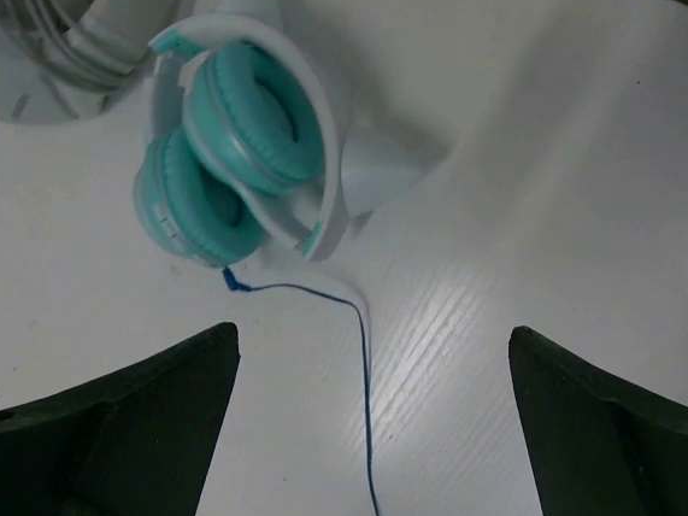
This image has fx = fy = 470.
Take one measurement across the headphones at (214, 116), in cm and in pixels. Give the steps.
Actual size ≈ 16.9 cm
Edges: (151, 42), (331, 252)
Apparent size = √((331 − 151)² + (252 − 42)²) = 277 px
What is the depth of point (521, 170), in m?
0.274
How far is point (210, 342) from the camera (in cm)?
12.6
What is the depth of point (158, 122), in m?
0.291
